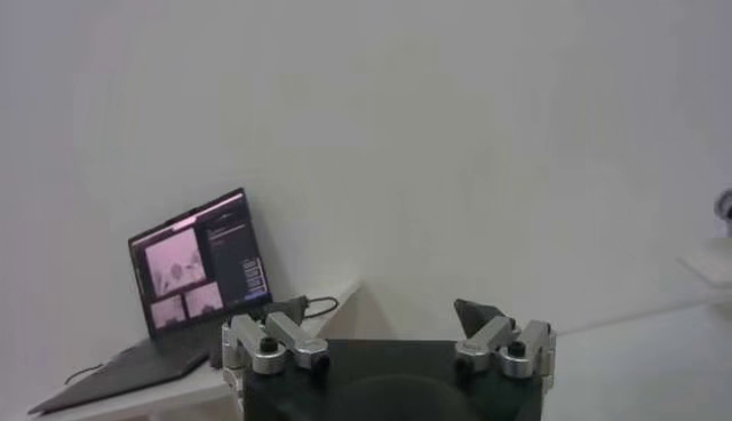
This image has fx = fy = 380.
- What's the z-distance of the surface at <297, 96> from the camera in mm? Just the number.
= 784
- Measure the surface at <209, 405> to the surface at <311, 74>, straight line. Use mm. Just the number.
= 791
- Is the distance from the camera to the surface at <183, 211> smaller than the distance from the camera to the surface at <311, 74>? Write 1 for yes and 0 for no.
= 0
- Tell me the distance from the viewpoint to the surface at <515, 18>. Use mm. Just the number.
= 627
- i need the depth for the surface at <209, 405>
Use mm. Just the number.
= 890
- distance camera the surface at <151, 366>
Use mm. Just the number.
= 640
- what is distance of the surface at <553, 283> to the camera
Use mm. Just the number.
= 641
